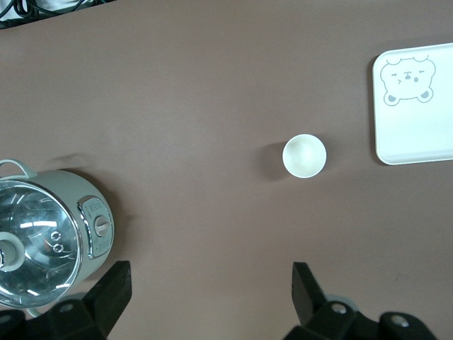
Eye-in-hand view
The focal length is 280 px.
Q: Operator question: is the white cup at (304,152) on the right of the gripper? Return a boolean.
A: True
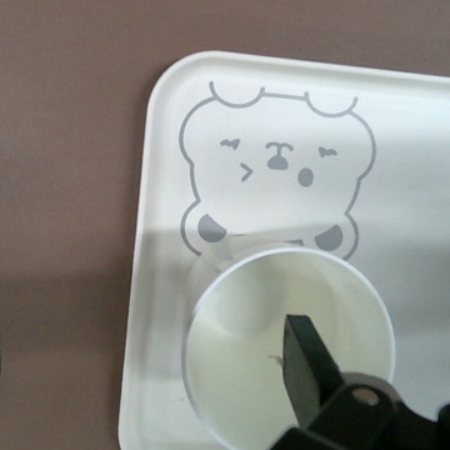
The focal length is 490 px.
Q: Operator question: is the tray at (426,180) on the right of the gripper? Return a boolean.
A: True
